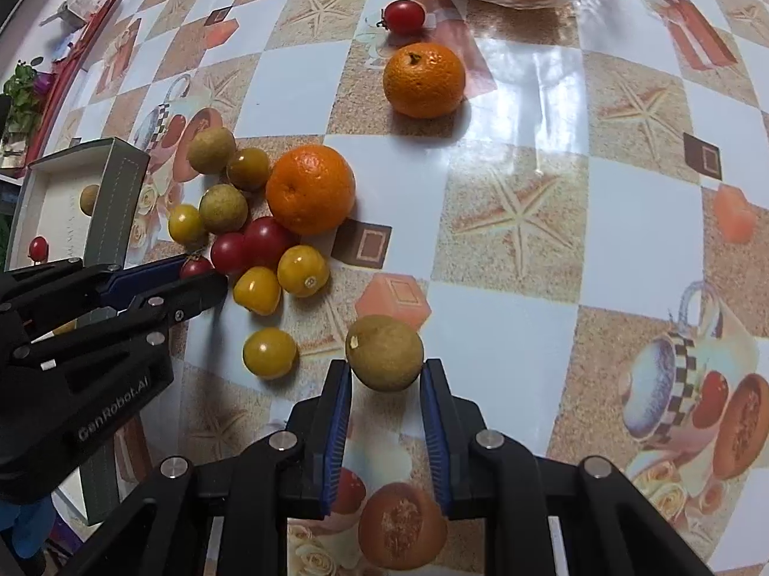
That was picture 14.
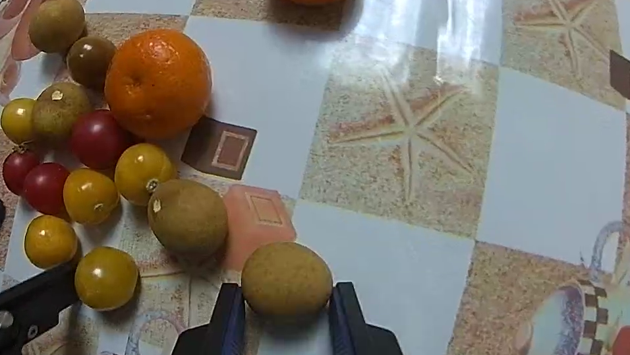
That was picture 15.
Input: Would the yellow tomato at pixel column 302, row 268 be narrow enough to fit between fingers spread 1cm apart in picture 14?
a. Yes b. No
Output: b
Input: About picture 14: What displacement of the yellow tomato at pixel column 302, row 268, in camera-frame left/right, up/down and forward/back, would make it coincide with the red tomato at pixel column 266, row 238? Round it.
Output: 2cm to the left, then 1cm up, then 1cm forward
